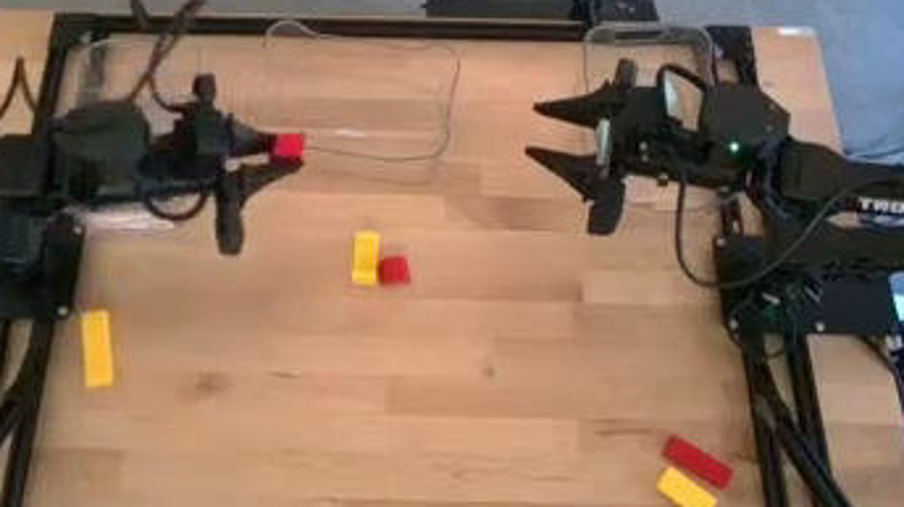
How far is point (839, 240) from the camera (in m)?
0.890
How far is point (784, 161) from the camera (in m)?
0.801
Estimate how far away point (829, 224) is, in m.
0.905
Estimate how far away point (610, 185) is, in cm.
79.8
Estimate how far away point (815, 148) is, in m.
0.799
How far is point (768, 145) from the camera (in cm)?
76.5
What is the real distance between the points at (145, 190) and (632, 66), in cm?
50.2
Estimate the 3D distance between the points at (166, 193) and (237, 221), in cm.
7.9
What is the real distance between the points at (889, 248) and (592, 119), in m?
0.324
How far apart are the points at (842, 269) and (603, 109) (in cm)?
31.5
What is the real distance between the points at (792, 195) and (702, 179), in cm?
8.0
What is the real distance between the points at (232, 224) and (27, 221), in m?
0.290
